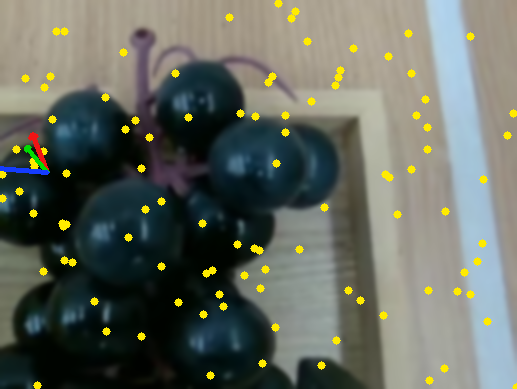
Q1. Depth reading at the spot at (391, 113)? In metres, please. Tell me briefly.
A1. Maybe 0.222m.

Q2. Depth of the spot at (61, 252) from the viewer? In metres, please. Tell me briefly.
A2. Close to 0.159m.

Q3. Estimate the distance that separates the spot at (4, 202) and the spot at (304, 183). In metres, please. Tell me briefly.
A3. It comes to 0.069m.

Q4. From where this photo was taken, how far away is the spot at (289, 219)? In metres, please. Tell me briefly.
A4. It's 0.199m away.

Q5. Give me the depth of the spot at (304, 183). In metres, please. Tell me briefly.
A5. That's 0.150m.

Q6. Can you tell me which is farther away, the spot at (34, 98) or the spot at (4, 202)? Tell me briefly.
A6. The spot at (34, 98) is further away.

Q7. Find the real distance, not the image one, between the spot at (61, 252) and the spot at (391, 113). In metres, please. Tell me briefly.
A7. Somewhere around 0.116m.

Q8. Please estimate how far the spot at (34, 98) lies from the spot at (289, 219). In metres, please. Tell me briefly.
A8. I get 0.080m.

